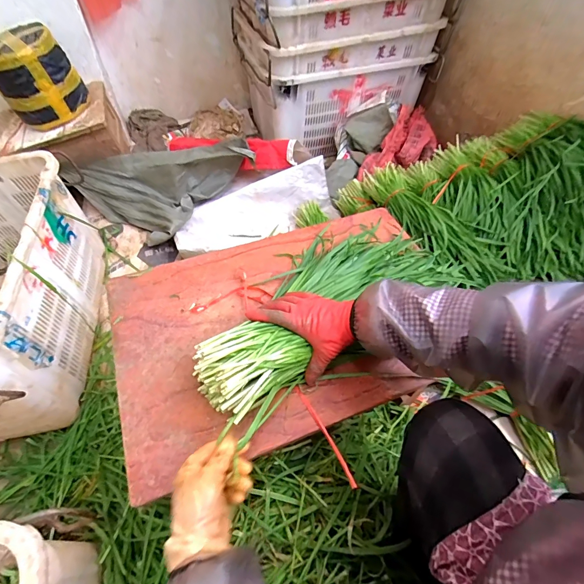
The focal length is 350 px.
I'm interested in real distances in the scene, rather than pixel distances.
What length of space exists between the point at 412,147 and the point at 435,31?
16.66 inches

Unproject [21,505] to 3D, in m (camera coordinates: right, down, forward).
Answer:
(-0.593, 0.469, 0.755)

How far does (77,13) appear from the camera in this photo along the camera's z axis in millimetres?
1166

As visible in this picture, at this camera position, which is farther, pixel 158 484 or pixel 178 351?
pixel 178 351

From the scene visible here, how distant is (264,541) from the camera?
47.6 cm

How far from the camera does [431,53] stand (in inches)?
51.85

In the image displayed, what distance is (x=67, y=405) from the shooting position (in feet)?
2.66

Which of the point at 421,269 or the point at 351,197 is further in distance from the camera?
the point at 351,197

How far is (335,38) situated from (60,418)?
138.5cm

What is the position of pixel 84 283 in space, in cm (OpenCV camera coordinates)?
(-58.1, -2.3, 95.4)

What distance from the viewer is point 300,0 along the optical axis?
104.5 centimetres

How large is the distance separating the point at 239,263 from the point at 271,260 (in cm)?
6.2

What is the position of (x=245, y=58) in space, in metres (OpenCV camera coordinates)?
(-0.191, -0.957, 1.402)

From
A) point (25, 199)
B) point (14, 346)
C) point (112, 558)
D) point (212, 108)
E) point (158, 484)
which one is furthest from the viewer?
point (212, 108)

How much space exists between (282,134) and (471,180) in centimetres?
77.1

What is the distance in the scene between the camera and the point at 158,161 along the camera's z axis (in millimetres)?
1205

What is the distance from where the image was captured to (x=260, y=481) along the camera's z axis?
0.53 meters

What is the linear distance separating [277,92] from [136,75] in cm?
73.5

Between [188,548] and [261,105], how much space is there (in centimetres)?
152.3

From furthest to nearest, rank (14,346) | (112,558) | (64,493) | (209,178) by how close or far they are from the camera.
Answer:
(209,178) → (64,493) → (14,346) → (112,558)

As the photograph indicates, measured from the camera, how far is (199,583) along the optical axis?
0.29 meters

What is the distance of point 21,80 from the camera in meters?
1.01

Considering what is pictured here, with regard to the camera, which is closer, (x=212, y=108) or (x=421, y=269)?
(x=421, y=269)
